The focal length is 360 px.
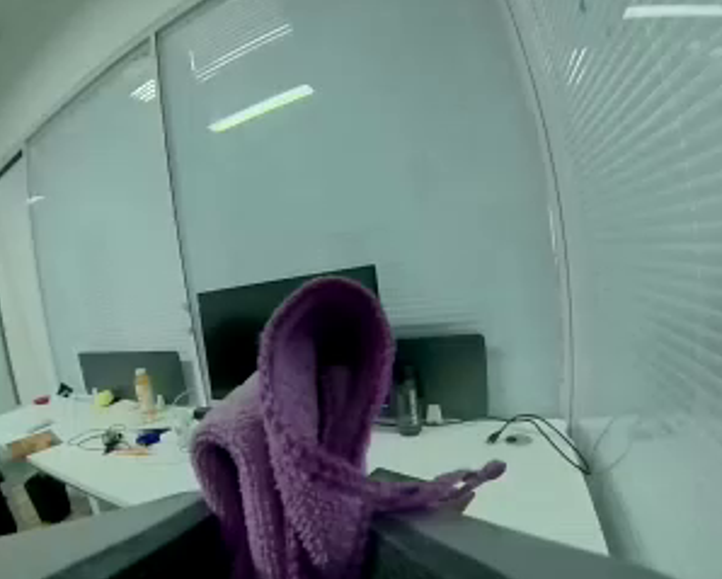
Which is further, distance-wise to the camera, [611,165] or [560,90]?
[560,90]

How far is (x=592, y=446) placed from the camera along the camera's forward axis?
0.792 meters

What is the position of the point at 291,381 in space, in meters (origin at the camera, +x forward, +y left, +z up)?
(0.086, 0.016, -0.022)

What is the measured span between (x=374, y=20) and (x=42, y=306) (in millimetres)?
2290

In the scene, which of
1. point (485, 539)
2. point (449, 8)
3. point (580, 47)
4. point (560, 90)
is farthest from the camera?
point (449, 8)

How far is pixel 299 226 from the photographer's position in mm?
1175

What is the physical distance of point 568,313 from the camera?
3.126ft

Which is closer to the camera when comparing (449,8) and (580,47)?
(580,47)

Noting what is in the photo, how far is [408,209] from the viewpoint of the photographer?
107.6 centimetres

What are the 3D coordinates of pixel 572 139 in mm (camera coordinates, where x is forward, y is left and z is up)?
(870, -541, 378)

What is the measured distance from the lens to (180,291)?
133.0cm

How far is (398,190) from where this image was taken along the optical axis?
1080mm

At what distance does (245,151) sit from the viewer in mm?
1214

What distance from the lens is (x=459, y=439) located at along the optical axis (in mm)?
917

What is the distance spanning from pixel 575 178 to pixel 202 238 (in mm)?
1212

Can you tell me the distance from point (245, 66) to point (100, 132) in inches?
35.55

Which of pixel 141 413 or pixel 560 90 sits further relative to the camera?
pixel 141 413

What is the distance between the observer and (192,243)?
1312 millimetres

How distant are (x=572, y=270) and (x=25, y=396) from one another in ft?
10.737

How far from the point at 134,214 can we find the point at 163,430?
0.956 metres

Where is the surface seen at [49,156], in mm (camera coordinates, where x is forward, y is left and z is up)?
(1633, 1786, 843)

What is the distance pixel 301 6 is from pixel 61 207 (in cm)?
161.3

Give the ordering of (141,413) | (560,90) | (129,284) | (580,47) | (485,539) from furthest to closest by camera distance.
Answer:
(129,284) → (141,413) → (560,90) → (580,47) → (485,539)
